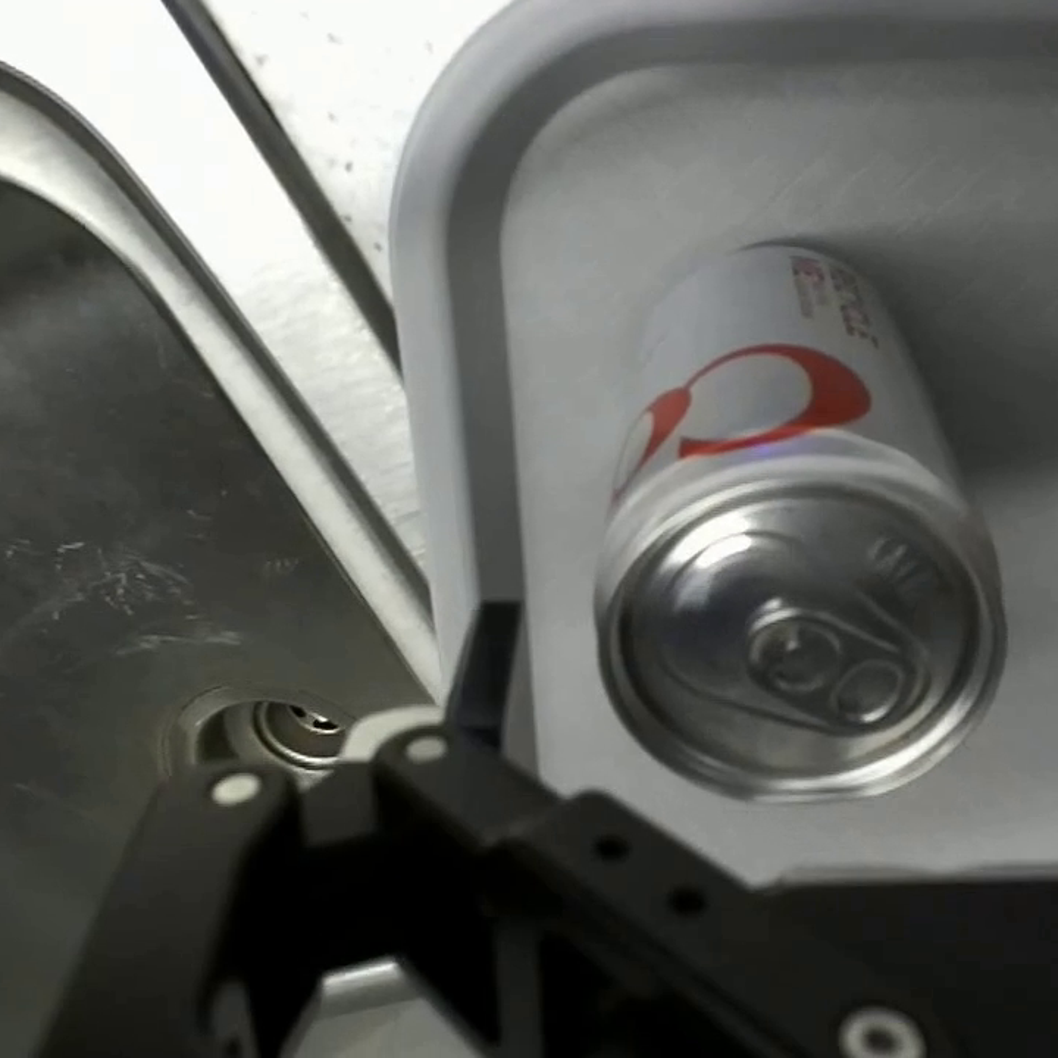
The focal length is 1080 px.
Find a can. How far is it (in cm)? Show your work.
Position in the image: (797, 567)
Edges: (606, 539), (970, 505)
Size in the image = sqrt((970 - 606)**2 + (539 - 505)**2) = 366 px
True size ~ 4.8 cm
Depth = focal length * true size / size in the image = 1080 * 4.8 / 366 = 14.2 cm
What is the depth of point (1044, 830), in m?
0.298
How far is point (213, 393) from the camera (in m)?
0.264
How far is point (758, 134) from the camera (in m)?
0.211
